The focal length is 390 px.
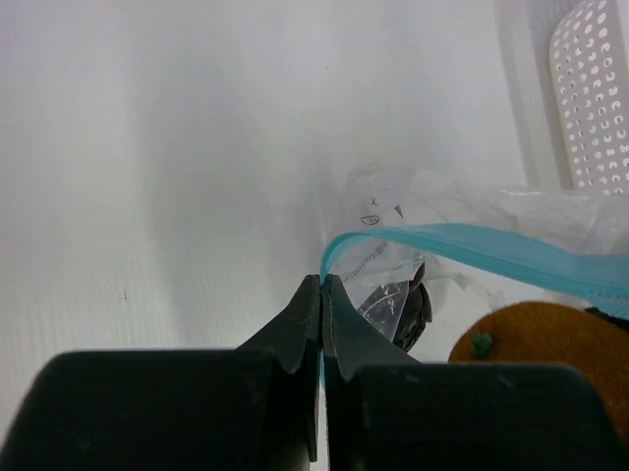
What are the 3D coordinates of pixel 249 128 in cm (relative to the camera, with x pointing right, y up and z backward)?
(-5.2, 8.0, -28.3)

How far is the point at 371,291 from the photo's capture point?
295 millimetres

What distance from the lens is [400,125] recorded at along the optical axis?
1.048 ft

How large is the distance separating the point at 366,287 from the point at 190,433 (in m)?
0.269

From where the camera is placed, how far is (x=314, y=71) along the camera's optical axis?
0.985 feet

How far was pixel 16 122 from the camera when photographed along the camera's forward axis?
0.793ft

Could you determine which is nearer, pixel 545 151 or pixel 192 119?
pixel 192 119

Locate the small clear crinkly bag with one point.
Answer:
(463,206)

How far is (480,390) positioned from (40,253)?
0.933ft

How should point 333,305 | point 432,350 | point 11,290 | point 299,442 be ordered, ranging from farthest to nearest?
point 432,350 → point 11,290 → point 333,305 → point 299,442

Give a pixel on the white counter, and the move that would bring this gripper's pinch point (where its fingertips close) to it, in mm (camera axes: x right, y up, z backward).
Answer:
(146,147), offset (-120, 80, -114)

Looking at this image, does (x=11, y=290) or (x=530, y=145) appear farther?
(x=530, y=145)

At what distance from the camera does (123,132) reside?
25.9cm

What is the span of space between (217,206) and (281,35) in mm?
142

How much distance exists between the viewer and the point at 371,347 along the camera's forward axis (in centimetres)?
8.0

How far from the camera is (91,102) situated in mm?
254

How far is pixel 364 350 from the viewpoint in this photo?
0.256 ft

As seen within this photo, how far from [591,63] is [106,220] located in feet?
1.292

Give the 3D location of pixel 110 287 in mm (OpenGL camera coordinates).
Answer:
(-139, -34, -253)
